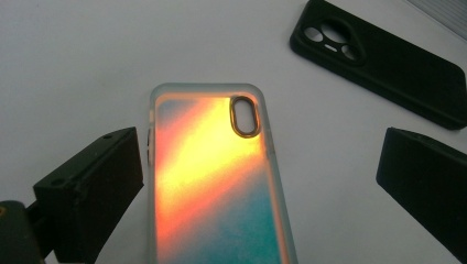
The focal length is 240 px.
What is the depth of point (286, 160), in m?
0.158
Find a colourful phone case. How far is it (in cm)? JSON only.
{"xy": [215, 182], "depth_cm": 14.2}
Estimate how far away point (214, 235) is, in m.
0.129
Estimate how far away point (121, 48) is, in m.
0.171
